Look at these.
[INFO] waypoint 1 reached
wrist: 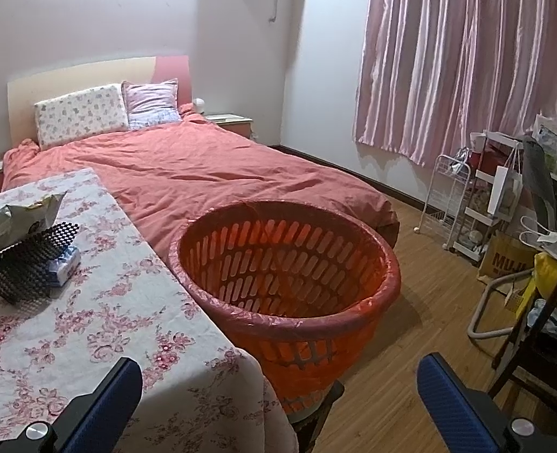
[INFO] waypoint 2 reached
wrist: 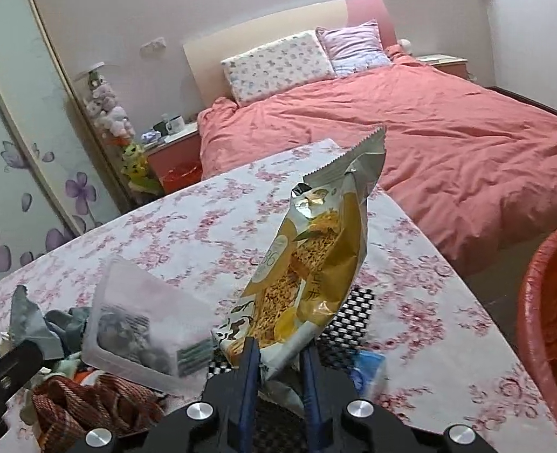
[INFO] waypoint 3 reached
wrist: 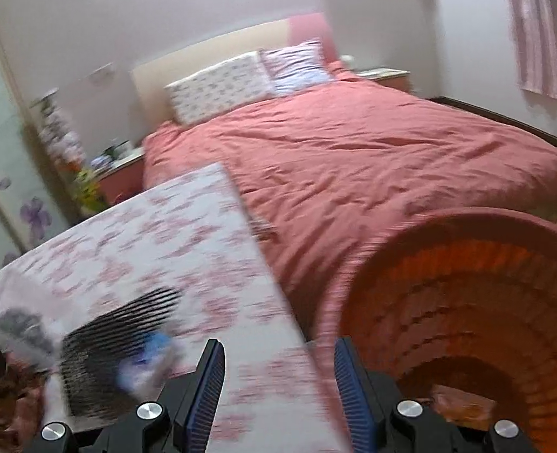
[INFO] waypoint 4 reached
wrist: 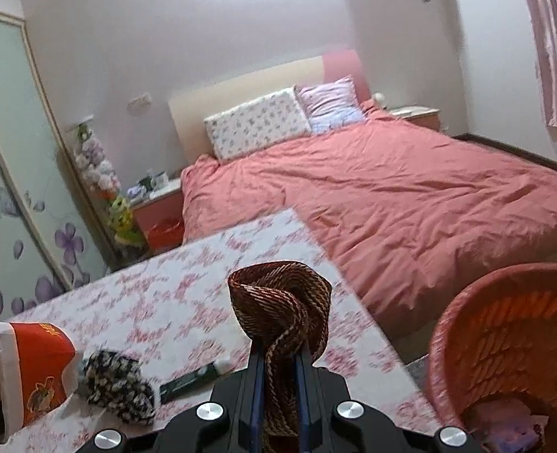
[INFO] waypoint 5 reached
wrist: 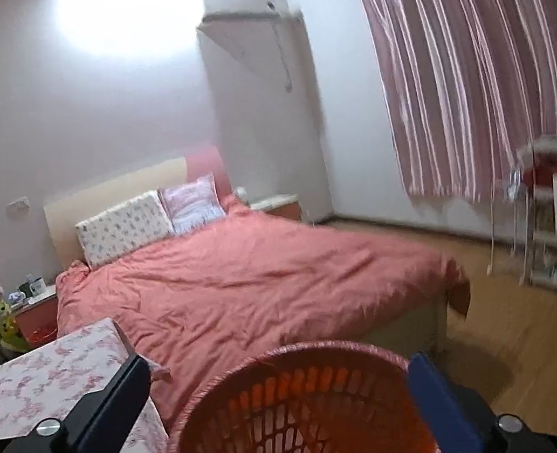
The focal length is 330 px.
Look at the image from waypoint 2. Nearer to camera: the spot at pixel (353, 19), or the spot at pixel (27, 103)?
The spot at pixel (27, 103).
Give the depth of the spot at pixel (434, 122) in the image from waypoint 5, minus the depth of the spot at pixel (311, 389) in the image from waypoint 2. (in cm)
203.1cm.
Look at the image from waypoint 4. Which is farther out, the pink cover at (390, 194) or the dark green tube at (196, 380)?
The pink cover.
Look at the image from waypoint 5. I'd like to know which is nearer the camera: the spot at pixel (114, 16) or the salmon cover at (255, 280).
The salmon cover at (255, 280).
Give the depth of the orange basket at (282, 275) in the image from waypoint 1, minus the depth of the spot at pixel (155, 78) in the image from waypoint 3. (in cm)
-148.5cm.
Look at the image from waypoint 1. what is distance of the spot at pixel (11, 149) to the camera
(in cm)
172.7cm.
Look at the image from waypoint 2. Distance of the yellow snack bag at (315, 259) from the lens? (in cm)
14.0cm.
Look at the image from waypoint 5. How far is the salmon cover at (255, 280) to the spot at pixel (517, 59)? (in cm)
193.5cm.
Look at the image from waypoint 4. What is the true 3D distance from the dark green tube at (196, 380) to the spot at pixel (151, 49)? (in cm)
238.5cm.
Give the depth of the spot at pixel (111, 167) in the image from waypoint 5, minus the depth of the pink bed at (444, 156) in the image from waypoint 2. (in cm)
138.8cm.
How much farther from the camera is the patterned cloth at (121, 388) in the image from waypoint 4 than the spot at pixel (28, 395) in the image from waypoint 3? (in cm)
5.9cm.
